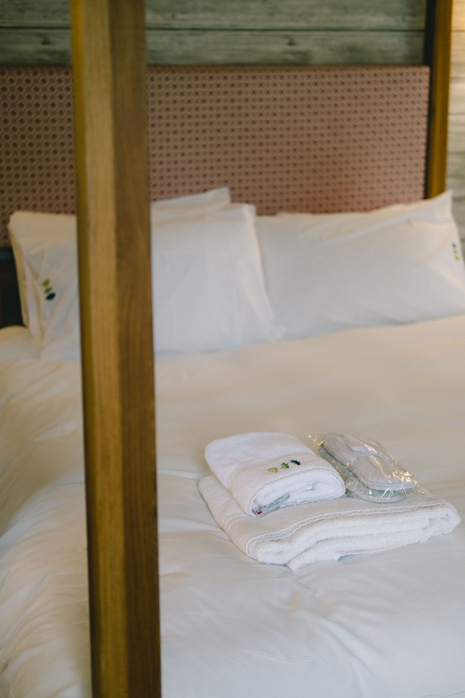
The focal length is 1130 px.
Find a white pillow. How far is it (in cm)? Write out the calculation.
Location: (182, 276)
Endpoints: (19, 276), (262, 276)
Size in the image = 262 - 19 = 243 px
Real size ≈ 57.5 cm
Distance from the camera = focal length · real size / size in the image = 1130 · 57.5 / 243 = 267.4 cm
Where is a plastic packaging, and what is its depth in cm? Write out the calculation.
Location: (367, 468)
Endpoints: (311, 436), (415, 496)
Size in the image = √((415 - 311)² + (496 - 436)²) = 120 px
Real size ≈ 19.3 cm
Distance from the camera = focal length · real size / size in the image = 1130 · 19.3 / 120 = 181.7 cm
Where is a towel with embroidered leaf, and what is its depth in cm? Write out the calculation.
Location: (272, 472)
Endpoints: (205, 456), (344, 487)
Size in the image = √((344 - 205)² + (487 - 456)²) = 142 px
Real size ≈ 22.5 cm
Distance from the camera = focal length · real size / size in the image = 1130 · 22.5 / 142 = 179.0 cm
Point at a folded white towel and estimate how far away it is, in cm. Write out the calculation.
Location: (326, 525)
Endpoints: (219, 525), (458, 521)
Size in the image = √((458 - 219)² + (525 - 521)²) = 239 px
Real size ≈ 36.0 cm
Distance from the camera = focal length · real size / size in the image = 1130 · 36.0 / 239 = 170.2 cm
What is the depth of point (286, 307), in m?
2.780
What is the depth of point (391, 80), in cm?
316.8
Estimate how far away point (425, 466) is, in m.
1.951
